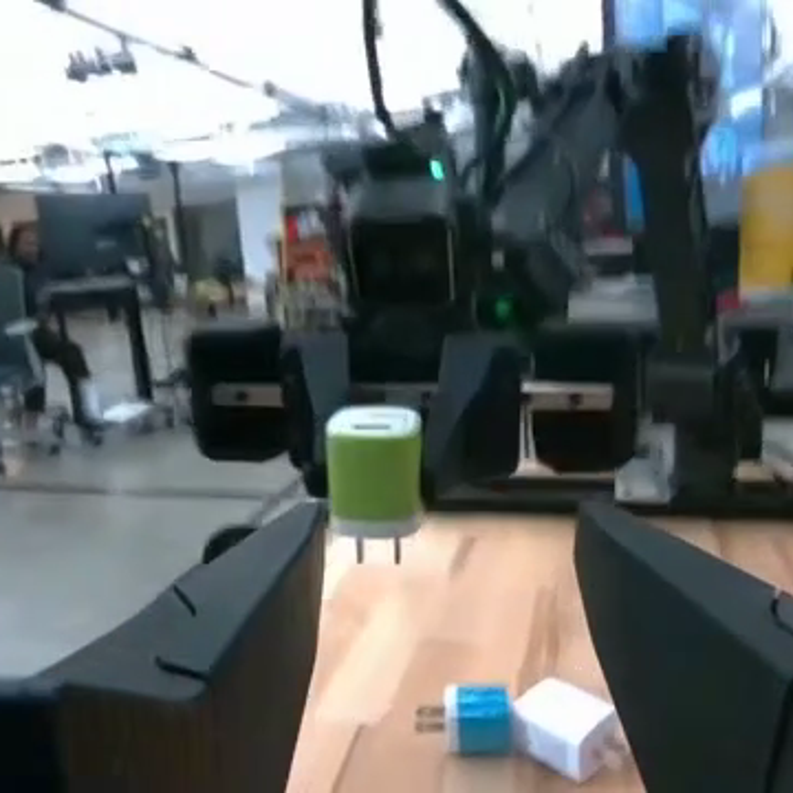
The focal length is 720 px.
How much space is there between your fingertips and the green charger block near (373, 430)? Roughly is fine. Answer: 10 cm
